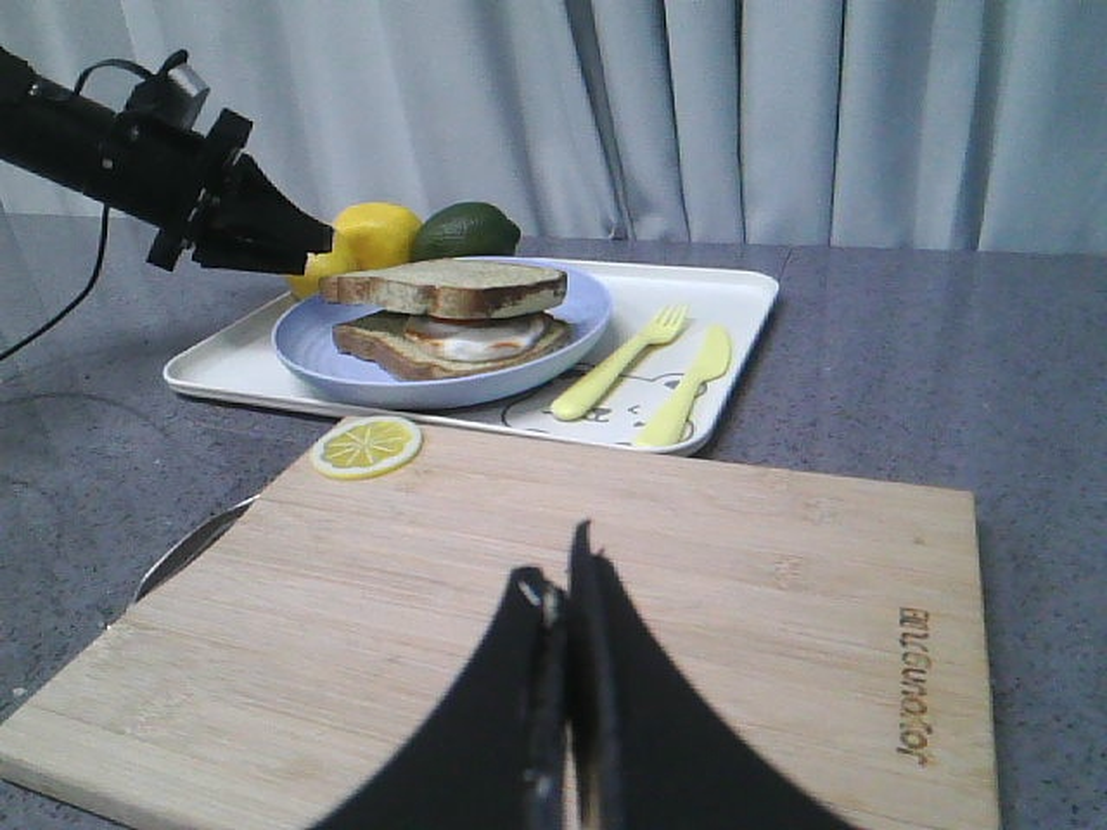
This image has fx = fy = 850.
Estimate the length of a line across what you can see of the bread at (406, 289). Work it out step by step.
Actual size ≈ 16.2 cm
Opposite edges: (320, 289), (566, 289)
Size in the image = 566 - 320 = 246 px
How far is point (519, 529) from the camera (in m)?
0.382
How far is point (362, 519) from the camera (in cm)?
39.9
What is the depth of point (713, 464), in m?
0.415
